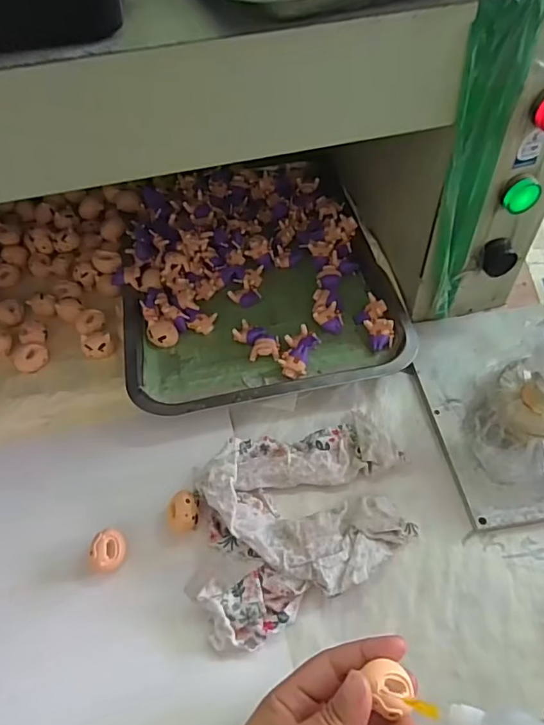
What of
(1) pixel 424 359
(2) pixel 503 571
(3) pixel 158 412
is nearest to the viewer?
(2) pixel 503 571

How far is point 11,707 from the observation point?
0.328m

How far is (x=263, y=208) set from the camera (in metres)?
0.594

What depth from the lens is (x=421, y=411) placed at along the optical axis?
0.448 meters

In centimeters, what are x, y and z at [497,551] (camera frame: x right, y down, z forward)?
(16.7, 14.0, 37.4)

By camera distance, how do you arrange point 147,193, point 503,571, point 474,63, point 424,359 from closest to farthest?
point 474,63
point 503,571
point 424,359
point 147,193

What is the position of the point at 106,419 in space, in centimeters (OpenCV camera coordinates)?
(-14.9, 5.2, 45.4)

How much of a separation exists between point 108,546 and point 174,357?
17.9cm

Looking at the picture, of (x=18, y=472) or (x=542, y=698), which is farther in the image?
(x=18, y=472)

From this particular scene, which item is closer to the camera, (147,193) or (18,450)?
(18,450)

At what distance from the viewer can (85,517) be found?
41.0 centimetres

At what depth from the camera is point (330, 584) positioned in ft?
1.147

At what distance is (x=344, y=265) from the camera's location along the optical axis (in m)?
0.528

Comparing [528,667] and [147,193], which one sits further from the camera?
[147,193]

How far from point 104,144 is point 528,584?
57.4 cm

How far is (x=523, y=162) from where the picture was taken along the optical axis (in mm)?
378

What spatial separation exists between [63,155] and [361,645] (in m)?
0.538

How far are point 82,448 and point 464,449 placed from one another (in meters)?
0.323

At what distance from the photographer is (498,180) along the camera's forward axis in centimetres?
38.5

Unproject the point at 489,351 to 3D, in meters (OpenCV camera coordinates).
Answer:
(0.200, -0.010, 0.466)

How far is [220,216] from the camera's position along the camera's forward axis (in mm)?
568

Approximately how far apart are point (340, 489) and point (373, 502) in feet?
0.091

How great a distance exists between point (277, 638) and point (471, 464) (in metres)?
0.198
